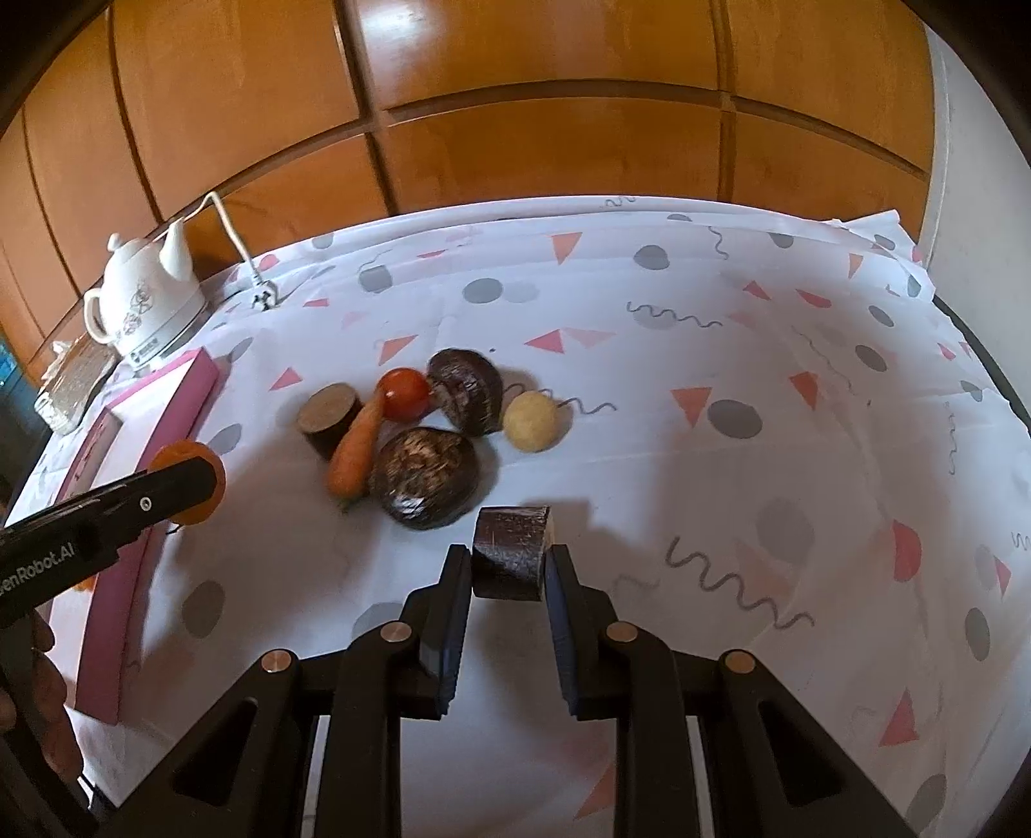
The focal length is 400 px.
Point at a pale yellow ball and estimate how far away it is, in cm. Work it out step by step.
Pixel: (530, 421)
Edge pixels: (512, 445), (554, 400)
Size in pixels = sqrt((554 - 512)**2 + (445 - 400)**2) = 62 px
Physical size ~ 2.8 cm
Depth = focal length * physical size / size in pixels = 400 * 2.8 / 62 = 18.1 cm
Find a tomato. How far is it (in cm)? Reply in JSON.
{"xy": [404, 394], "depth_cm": 19.2}
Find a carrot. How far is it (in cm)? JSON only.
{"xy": [355, 452], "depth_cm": 16.9}
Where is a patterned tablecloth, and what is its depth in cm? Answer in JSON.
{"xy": [709, 361], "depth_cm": 20.9}
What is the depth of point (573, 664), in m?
0.07
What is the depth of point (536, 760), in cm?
9.6
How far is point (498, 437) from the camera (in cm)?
19.1
